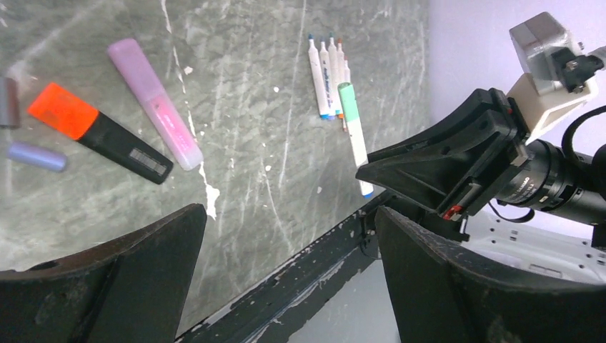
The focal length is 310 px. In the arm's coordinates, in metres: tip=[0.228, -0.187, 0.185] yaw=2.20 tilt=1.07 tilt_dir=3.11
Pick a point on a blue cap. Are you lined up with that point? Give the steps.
Blue cap: pixel (28, 153)
Spot straight below the gripper: (147, 176)
Offset right in the picture ≈ -0.076 m
Offset up in the picture ≈ 0.022 m
Picture right, in the arm's axes = (cos(yaw), sin(yaw)) = (cos(2.20), sin(2.20)) = (-0.589, 0.808)
Picture up, in the arm's axes = (-sin(yaw), cos(yaw)) = (-0.808, -0.589)
Move = offset right · picture right + offset up · picture up = -0.076 · (-0.589, 0.808) + 0.022 · (-0.808, -0.589) = (0.027, -0.074) m
Goal = tip + move = (0.228, -0.187) + (0.027, -0.074) = (0.255, -0.261) m
Length of the move = √(0.027² + (-0.074)²) = 0.079 m
Lined up (within 0.02 m)? 0.079 ≥ 0.02, so no
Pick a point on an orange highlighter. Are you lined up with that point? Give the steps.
Orange highlighter: pixel (61, 111)
Spot straight below the gripper: (147, 176)
Offset right in the picture ≈ -0.057 m
Offset up in the picture ≈ 0.051 m
Picture right, in the arm's axes = (cos(yaw), sin(yaw)) = (cos(2.20), sin(2.20)) = (-0.589, 0.808)
Picture up, in the arm's axes = (-sin(yaw), cos(yaw)) = (-0.808, -0.589)
Move = offset right · picture right + offset up · picture up = -0.057 · (-0.589, 0.808) + 0.051 · (-0.808, -0.589) = (-0.008, -0.076) m
Goal = tip + move = (0.228, -0.187) + (-0.008, -0.076) = (0.220, -0.263) m
Length of the move = √((-0.008)² + (-0.076)²) = 0.076 m
Lined up (within 0.02 m)? 0.076 ≥ 0.02, so no
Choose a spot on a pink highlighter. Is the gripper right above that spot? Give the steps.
Pink highlighter: pixel (125, 51)
Spot straight below the gripper: (147, 176)
Offset right in the picture ≈ -0.015 m
Offset up in the picture ≈ 0.098 m
Picture right, in the arm's axes = (cos(yaw), sin(yaw)) = (cos(2.20), sin(2.20)) = (-0.589, 0.808)
Picture up, in the arm's axes = (-sin(yaw), cos(yaw)) = (-0.808, -0.589)
Move = offset right · picture right + offset up · picture up = -0.015 · (-0.589, 0.808) + 0.098 · (-0.808, -0.589) = (-0.070, -0.070) m
Goal = tip + move = (0.228, -0.187) + (-0.070, -0.070) = (0.158, -0.257) m
Length of the move = √((-0.070)² + (-0.070)²) = 0.099 m
Lined up (within 0.02 m)? 0.099 ≥ 0.02, so no
